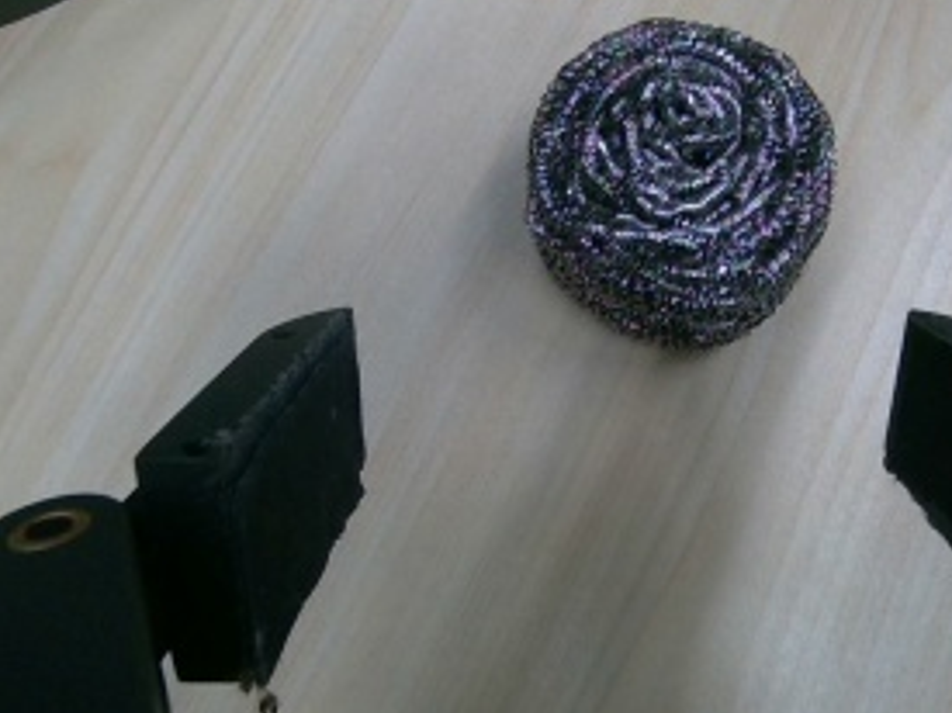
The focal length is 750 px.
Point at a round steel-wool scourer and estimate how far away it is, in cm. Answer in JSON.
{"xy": [680, 133], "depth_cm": 13.0}
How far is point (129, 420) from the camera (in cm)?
15.9
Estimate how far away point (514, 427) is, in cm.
15.8
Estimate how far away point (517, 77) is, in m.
0.176
